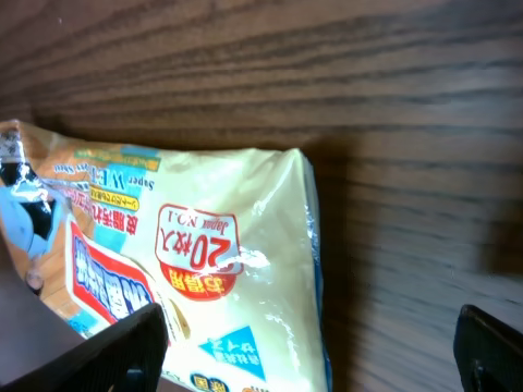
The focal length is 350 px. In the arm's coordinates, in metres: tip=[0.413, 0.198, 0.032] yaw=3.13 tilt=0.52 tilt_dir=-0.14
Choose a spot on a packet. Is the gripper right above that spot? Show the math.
Packet: pixel (141, 224)
Spot straight below the gripper: (362, 257)
Error right in the image ≈ -0.082 m
Error up in the image ≈ 0.005 m
Image right, in the arm's axes = (cos(yaw), sin(yaw)) = (cos(3.13), sin(3.13)) = (-1.000, 0.012)
Image up, in the arm's axes = (-sin(yaw), cos(yaw)) = (-0.012, -1.000)
Move = error right × image right + error up × image up = -0.082 × (-1.000, 0.012) + 0.005 × (-0.012, -1.000) = (0.082, -0.006) m
Goal = tip + move = (0.413, 0.198) + (0.082, -0.006) = (0.495, 0.192) m
Distance to move = √(0.082² + (-0.006)²) = 0.082 m
Lined up (within 0.02 m)? 0.082 ≥ 0.02, so no
